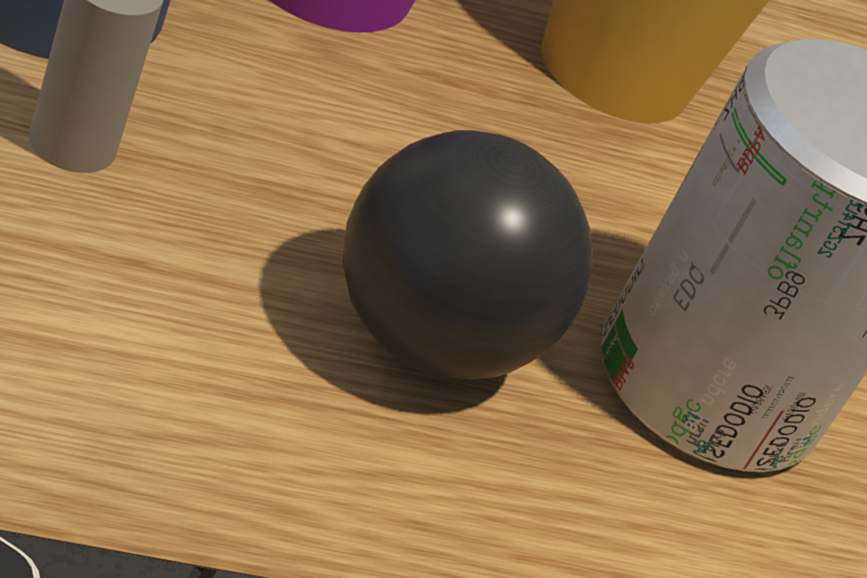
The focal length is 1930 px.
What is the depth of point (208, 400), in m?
0.518
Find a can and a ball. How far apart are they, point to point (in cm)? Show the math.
Can: at (757, 271), depth ≈ 52.3 cm
Ball: at (467, 255), depth ≈ 50.9 cm
Gap in the image plane ≈ 7.9 cm
Depth gap = 52.3 − 50.9 = 1.4 cm
Distance = √(gap in the image plane² + depth gap²) = √(7.9² + 1.4²) = 8.0 cm
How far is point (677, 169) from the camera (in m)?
0.678
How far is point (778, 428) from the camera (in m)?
0.555
